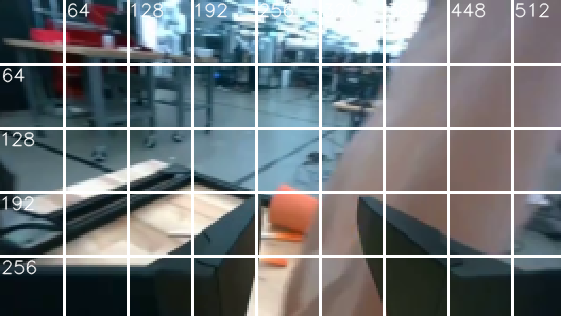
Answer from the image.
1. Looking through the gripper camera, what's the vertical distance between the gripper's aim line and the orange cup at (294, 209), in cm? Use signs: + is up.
-20.6
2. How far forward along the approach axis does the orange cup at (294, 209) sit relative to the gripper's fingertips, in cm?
34.9
